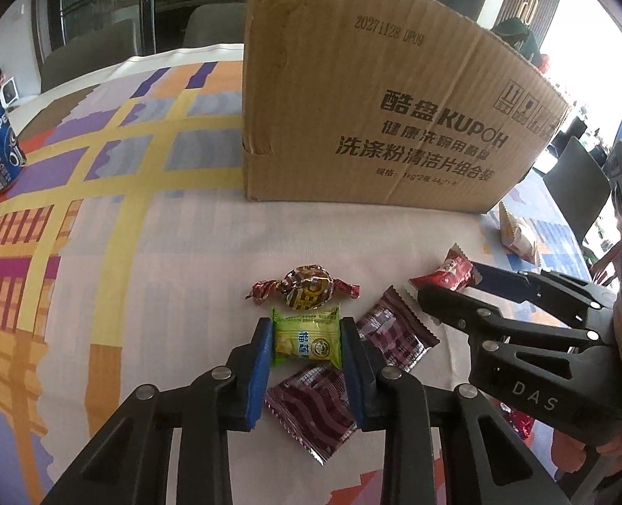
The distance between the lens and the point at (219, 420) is 6 cm.
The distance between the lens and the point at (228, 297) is 14 cm.
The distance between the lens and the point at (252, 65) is 9 cm.
